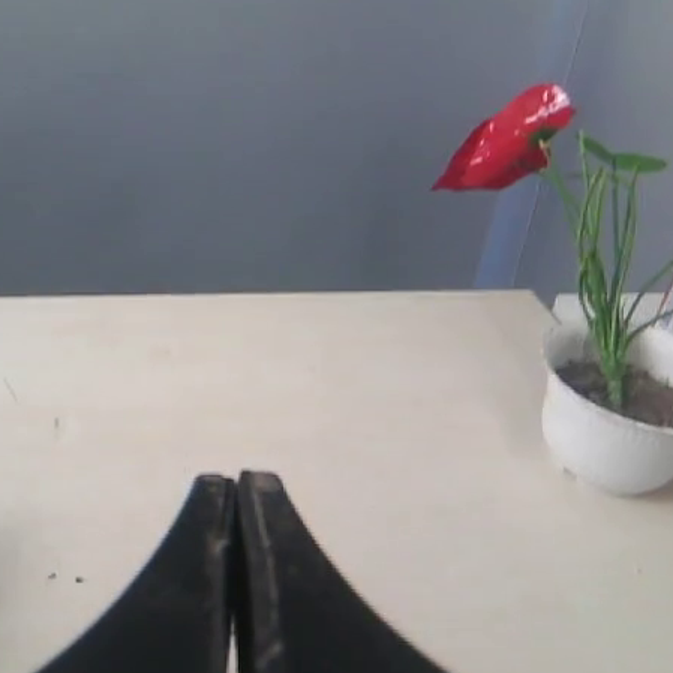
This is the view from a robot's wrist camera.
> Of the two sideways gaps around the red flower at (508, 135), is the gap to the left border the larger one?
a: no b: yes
b: yes
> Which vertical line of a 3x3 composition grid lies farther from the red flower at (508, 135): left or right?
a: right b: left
b: left
